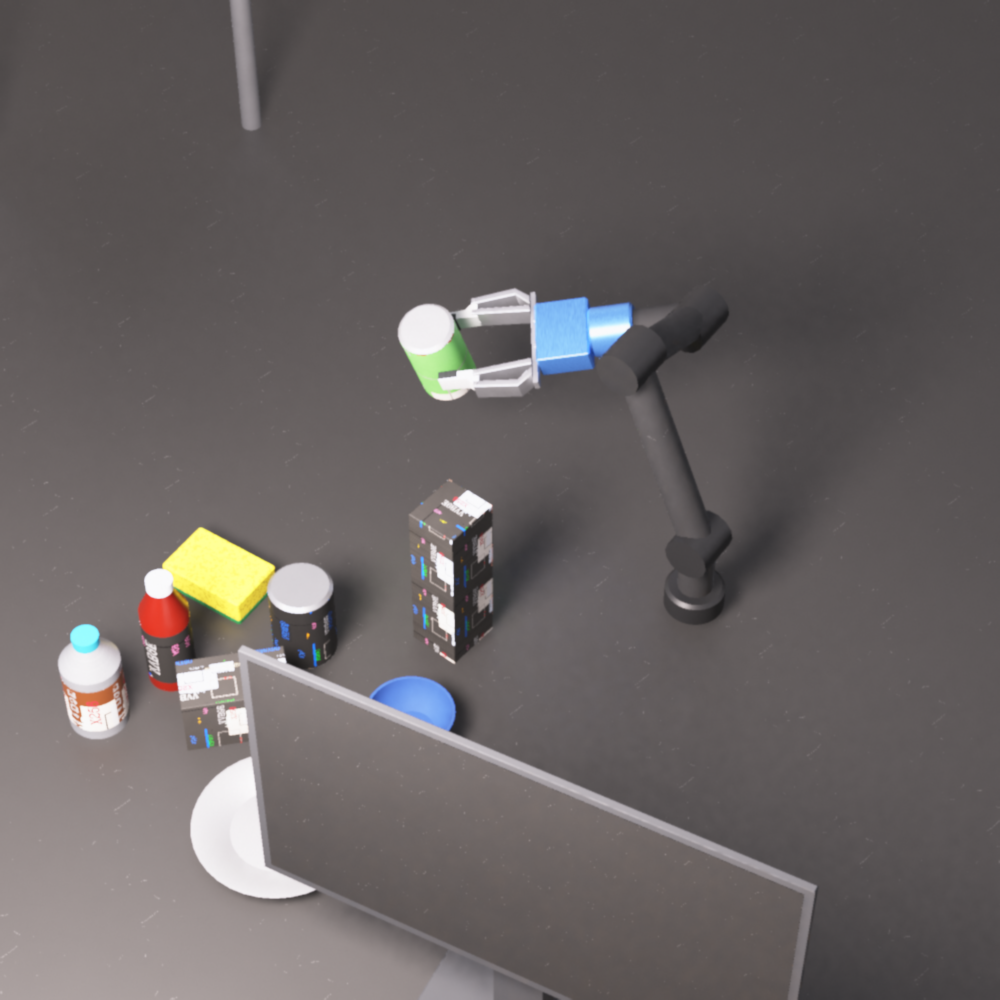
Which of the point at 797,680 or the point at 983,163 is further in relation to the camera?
the point at 983,163

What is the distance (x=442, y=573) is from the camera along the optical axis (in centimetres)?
279.9

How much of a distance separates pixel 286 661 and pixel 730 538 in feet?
1.733

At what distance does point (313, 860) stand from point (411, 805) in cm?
20.6

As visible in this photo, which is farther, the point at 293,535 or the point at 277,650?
the point at 293,535

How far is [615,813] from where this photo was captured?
2.190 meters

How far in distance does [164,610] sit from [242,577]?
0.176 m

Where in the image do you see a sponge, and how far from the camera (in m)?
(220, 575), 2.946 m

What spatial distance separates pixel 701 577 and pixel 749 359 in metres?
0.442

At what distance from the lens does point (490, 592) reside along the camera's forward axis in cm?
288.7

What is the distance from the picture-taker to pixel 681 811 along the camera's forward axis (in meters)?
2.766

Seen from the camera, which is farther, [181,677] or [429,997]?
[181,677]

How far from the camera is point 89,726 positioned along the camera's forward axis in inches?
110.85

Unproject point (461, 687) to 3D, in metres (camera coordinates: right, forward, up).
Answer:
(-0.044, 2.881, -0.214)

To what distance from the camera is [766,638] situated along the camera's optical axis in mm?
2929

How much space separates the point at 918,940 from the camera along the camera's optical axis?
104.55 inches

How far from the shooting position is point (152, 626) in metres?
2.794

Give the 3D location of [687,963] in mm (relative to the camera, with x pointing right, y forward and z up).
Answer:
(171, 2301, -423)
